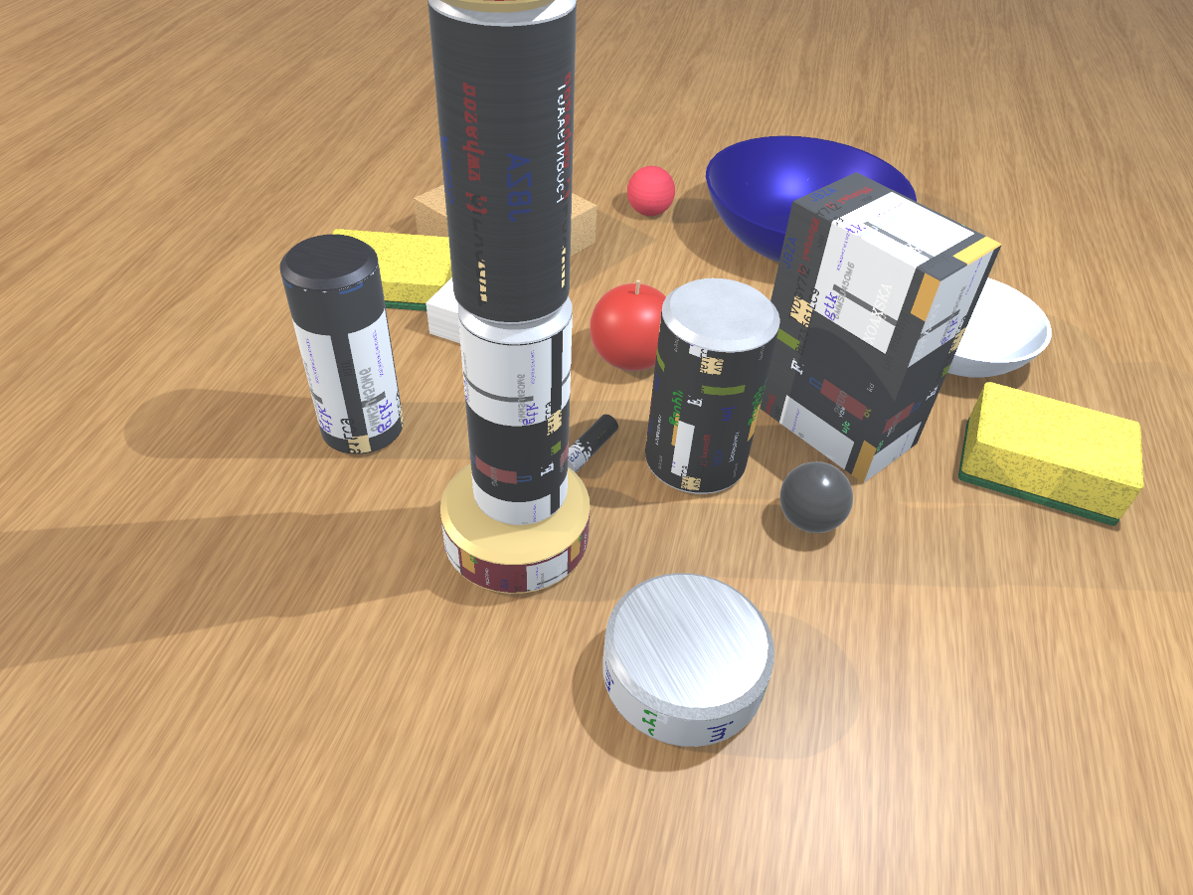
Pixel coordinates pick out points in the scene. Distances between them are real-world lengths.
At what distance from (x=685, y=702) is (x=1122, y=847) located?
0.21 meters

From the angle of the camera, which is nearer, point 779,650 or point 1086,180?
point 779,650

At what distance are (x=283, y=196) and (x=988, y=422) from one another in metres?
0.61

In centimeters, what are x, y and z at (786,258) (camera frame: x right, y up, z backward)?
(11.5, 11.5, -52.8)

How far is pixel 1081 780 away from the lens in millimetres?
428

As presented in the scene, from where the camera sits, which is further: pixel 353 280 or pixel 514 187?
pixel 353 280

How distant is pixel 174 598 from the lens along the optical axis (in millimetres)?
480

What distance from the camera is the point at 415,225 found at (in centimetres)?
76.0

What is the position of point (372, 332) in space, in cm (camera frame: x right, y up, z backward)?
(-12.9, 6.6, -50.2)

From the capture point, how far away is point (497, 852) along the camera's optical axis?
39.2 cm

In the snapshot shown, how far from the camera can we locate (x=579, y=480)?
0.51 meters

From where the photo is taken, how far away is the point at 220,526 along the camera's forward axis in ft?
1.69

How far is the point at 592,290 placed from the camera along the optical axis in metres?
0.70

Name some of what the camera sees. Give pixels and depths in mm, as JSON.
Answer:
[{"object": "sponge", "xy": [1053, 453], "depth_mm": 535}]

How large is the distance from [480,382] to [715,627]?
0.17 meters

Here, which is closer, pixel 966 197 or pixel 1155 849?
pixel 1155 849

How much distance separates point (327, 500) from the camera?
534 mm

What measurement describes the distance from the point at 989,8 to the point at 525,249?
3.835 ft
